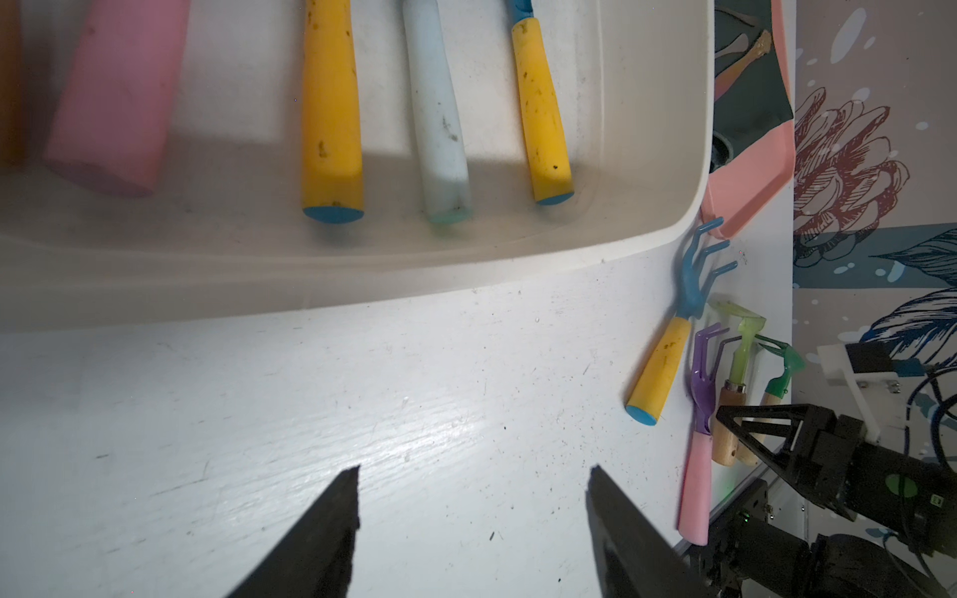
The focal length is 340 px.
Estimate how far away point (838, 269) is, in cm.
54.6
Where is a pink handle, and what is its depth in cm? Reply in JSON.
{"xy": [696, 493], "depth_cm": 34.5}
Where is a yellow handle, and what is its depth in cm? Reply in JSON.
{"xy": [649, 395], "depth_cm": 28.4}
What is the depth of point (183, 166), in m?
0.13
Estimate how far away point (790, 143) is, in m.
0.47
